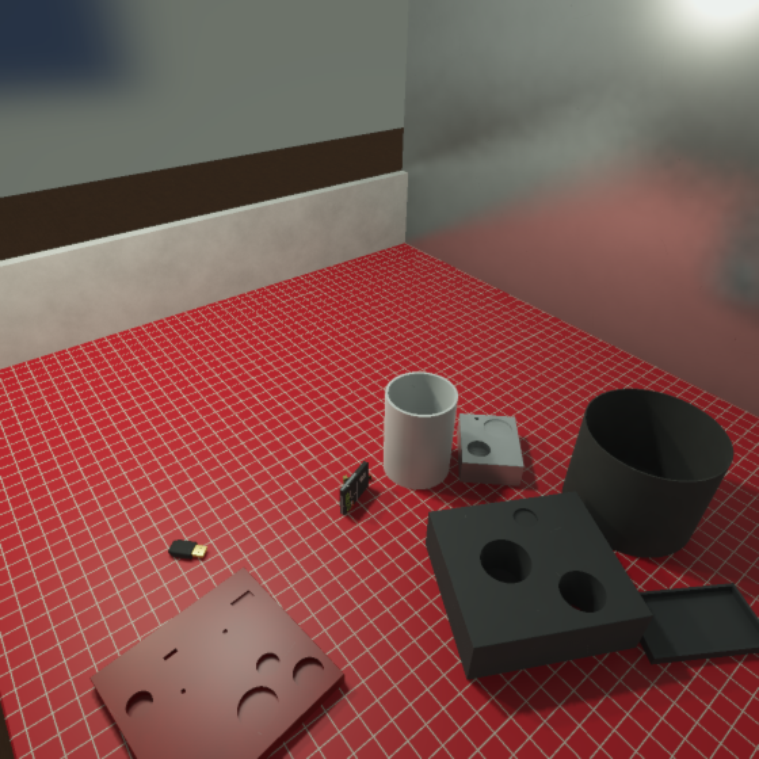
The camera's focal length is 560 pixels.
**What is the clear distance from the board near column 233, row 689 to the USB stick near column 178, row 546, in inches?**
1.8 in

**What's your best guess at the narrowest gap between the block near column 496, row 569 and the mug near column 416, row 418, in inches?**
3.1 in

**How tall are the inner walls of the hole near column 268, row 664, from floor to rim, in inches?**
0.2 in

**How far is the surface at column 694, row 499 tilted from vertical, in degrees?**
0°

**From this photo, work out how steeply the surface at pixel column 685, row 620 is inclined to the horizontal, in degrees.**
0°

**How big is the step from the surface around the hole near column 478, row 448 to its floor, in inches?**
0.4 in

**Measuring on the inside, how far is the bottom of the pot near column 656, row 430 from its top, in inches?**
4.5 in

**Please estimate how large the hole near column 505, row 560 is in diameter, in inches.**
1.9 in

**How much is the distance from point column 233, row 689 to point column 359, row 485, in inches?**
9.8 in

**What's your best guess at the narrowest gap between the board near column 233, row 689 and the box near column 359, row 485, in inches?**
4.9 in

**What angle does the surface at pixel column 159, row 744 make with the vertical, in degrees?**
90°

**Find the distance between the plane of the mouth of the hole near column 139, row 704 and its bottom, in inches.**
0.3 in

